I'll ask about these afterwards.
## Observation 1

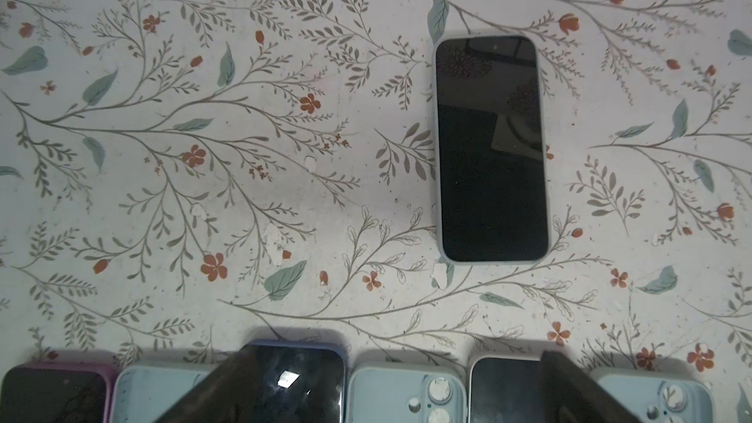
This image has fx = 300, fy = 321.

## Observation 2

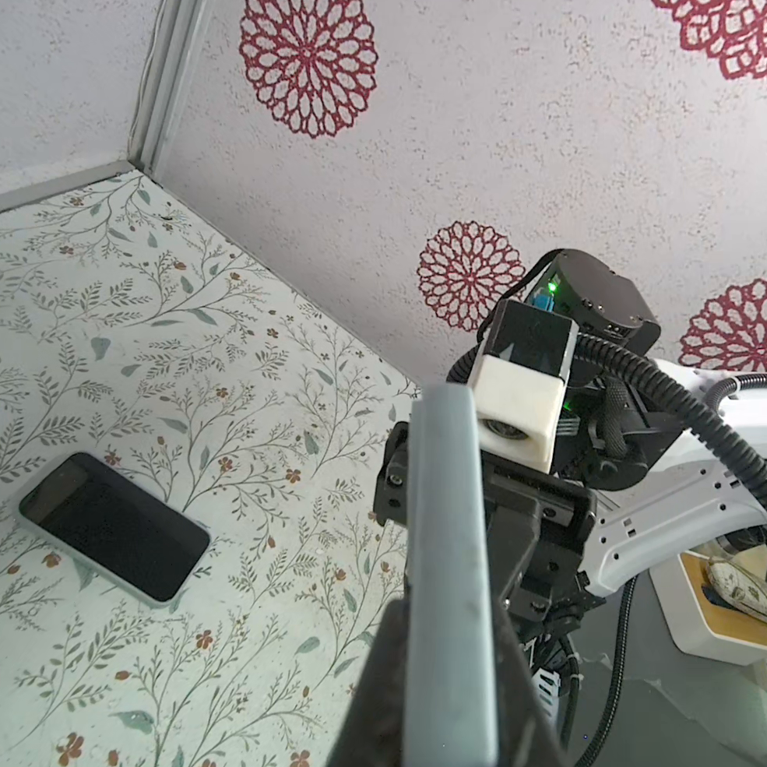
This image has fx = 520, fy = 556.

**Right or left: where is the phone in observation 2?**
Left

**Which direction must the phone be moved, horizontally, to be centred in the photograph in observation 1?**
Left

